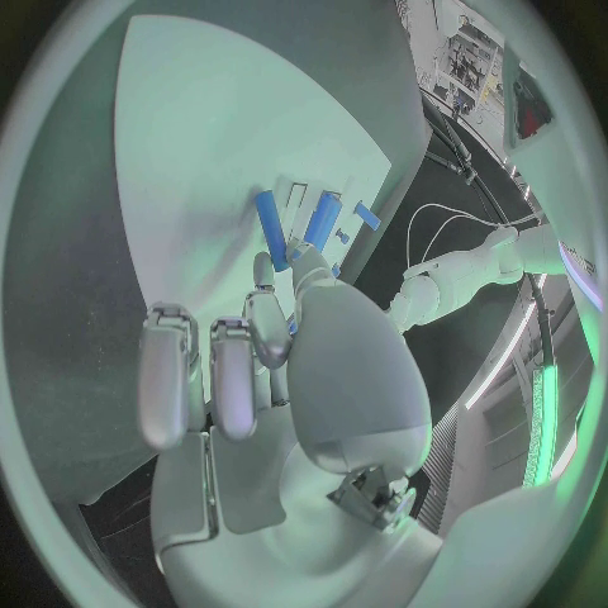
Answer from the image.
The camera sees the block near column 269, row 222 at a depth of 12 centimeters.
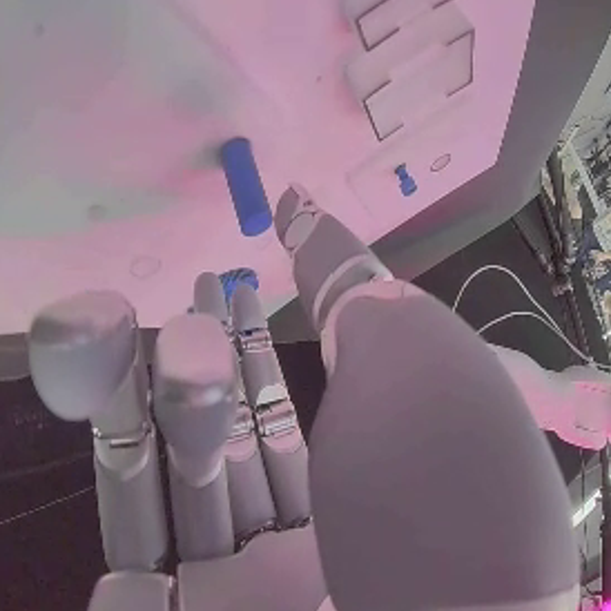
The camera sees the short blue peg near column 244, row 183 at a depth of 14 centimeters.
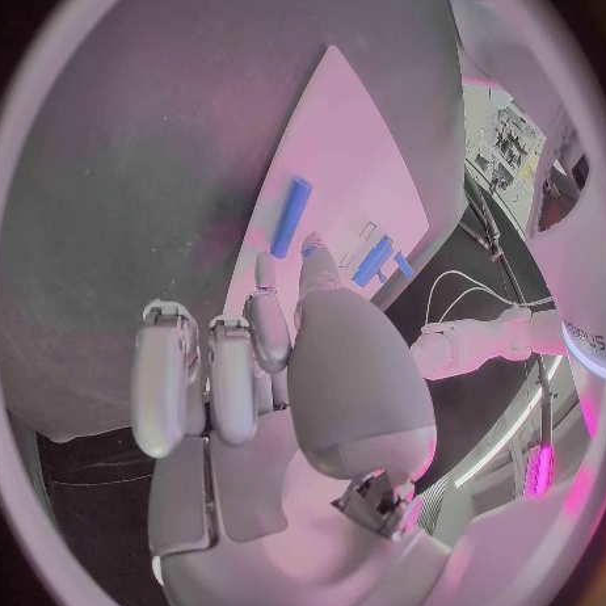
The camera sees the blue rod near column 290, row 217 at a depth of 11 centimeters.
